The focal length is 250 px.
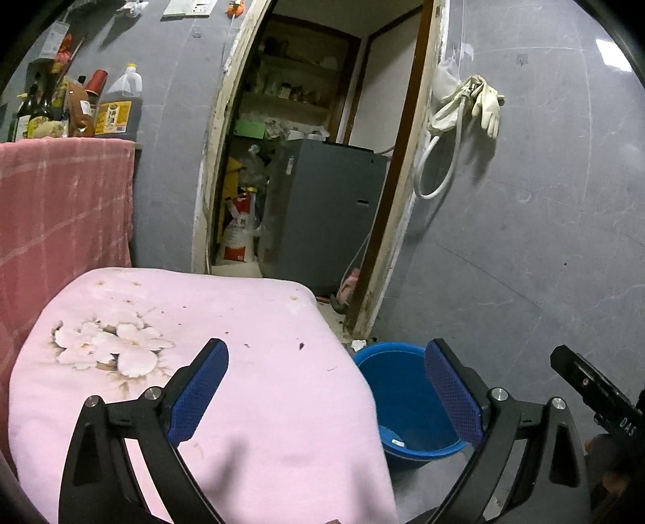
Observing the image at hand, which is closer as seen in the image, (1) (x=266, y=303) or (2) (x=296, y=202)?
(1) (x=266, y=303)

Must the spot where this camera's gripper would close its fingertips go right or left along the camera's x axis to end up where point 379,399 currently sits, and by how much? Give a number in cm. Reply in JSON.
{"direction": "right", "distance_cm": 13.4}

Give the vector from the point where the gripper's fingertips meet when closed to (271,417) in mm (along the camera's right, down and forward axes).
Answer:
(-47, 98, 62)

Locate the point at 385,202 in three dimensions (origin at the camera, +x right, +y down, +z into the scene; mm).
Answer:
(255, -282, 972)

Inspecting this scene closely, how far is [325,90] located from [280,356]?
6.937 ft

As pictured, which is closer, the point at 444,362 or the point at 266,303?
the point at 444,362

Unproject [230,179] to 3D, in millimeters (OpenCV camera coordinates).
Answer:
(-611, -603, 1458)

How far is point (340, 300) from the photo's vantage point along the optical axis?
53.03 inches

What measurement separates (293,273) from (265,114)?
1.318 metres

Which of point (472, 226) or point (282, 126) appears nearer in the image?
point (472, 226)

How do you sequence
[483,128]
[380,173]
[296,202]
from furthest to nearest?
[380,173]
[296,202]
[483,128]

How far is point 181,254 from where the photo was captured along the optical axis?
0.700m

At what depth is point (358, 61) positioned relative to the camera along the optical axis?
1485 mm

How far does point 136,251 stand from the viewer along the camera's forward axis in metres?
0.622

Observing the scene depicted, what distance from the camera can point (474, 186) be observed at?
0.702 metres

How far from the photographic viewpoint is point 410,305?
990 mm

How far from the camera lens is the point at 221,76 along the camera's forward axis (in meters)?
0.504

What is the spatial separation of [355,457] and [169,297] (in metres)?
0.328

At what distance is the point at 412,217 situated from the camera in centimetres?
91.5

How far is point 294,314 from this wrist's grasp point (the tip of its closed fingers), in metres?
0.231

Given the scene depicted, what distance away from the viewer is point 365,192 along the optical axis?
1231 mm

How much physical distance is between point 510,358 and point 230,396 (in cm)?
73.5

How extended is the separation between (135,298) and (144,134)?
53.6 cm

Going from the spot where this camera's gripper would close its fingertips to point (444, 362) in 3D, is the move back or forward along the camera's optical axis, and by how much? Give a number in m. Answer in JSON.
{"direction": "back", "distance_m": 0.045}

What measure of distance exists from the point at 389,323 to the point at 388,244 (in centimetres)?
38.1

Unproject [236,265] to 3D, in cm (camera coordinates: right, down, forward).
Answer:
(-59.1, -4.2, 159.4)

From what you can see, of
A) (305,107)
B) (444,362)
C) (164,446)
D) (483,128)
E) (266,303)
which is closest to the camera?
(164,446)
